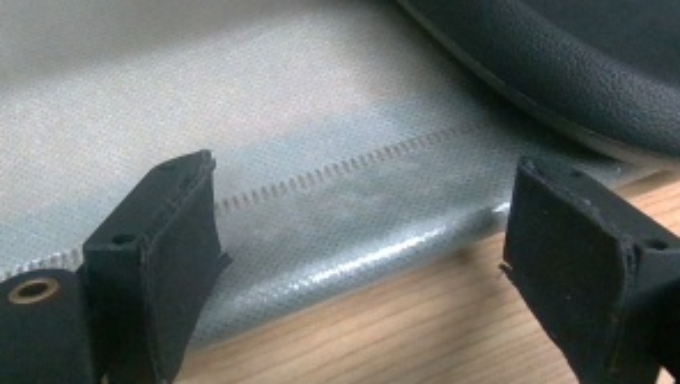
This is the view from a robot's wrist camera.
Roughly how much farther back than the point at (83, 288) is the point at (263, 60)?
Around 7.5 centimeters, I think.
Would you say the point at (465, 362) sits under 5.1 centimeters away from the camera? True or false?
false
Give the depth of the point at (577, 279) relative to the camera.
The point at (577, 279) sits about 7.8 centimeters away.
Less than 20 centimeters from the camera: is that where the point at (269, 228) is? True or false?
true
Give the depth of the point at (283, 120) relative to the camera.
It's 12.8 centimeters away.
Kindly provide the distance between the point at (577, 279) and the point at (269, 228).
That's roughly 6.3 centimeters.
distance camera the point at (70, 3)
It's roughly 14.6 centimeters from the lens.
